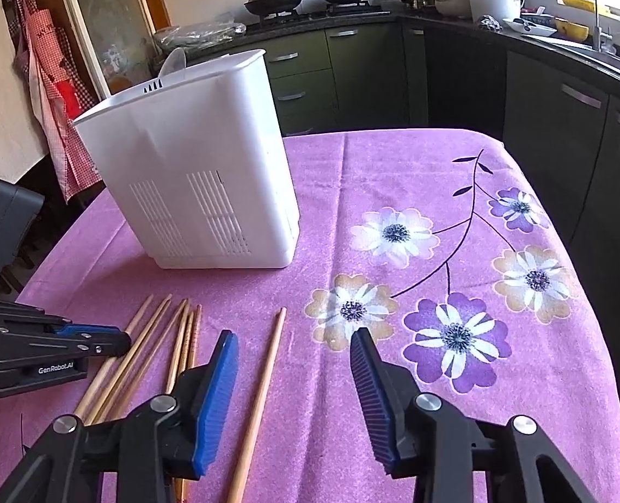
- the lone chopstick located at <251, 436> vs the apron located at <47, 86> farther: apron
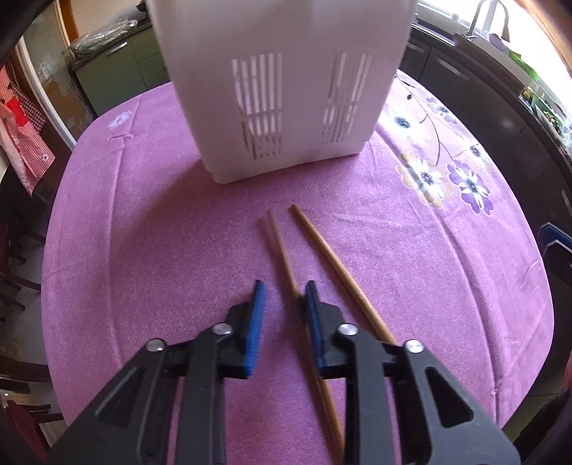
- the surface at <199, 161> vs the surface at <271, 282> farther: surface at <199, 161>
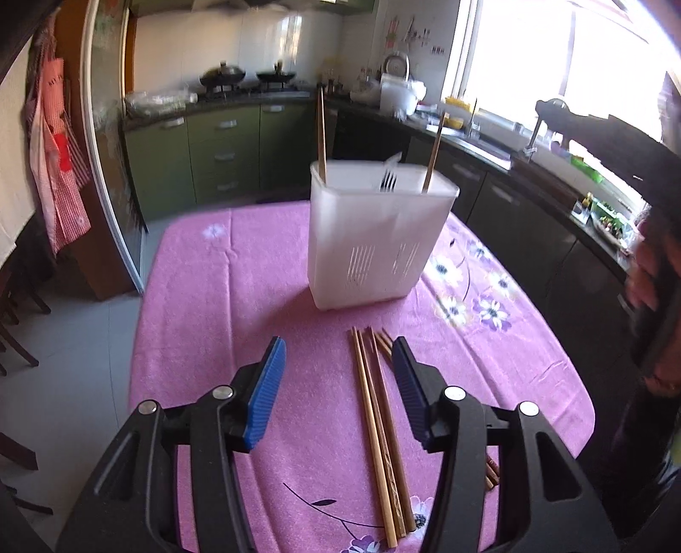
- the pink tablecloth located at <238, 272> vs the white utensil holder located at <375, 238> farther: pink tablecloth
